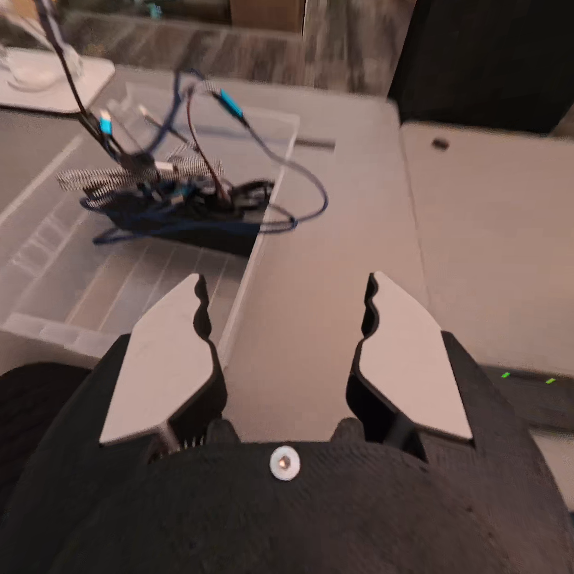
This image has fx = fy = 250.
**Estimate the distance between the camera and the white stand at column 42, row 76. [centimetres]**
45.1

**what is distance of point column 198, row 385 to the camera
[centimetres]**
7.0

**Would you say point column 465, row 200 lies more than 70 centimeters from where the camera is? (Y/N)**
N

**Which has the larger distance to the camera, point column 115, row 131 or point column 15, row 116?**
point column 15, row 116

